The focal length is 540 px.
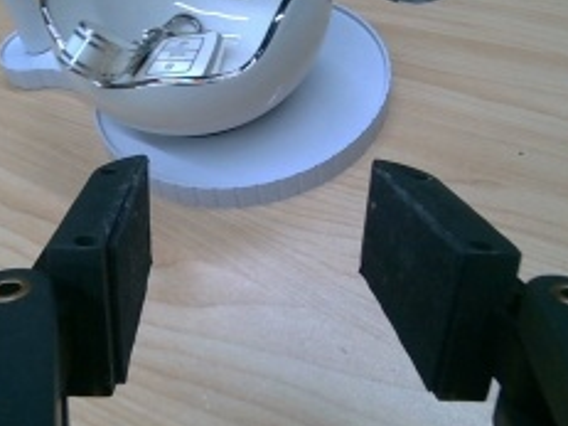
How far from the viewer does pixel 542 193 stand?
10.13 inches

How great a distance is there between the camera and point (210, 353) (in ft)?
0.721

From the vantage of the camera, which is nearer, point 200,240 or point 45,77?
point 200,240

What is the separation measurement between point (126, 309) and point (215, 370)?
0.465ft

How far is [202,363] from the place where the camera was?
21.8cm

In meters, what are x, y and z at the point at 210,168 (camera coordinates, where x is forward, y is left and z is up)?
(0.260, 0.037, 0.022)

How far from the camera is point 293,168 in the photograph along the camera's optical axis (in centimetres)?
25.6

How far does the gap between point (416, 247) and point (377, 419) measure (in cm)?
13.3

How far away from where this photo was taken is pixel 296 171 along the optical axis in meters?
0.255

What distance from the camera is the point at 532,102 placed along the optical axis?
0.291 metres

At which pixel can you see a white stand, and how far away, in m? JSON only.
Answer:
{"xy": [311, 126], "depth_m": 0.272}

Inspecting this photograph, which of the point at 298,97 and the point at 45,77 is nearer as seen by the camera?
the point at 298,97

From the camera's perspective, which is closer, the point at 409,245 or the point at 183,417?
the point at 409,245

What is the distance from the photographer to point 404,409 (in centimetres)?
20.4

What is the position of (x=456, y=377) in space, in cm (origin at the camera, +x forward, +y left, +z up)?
(8.6, -2.6, -2.5)

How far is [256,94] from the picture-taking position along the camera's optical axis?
229 mm

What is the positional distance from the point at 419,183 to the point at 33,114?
28.5 centimetres

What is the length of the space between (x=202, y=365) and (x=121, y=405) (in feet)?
0.116
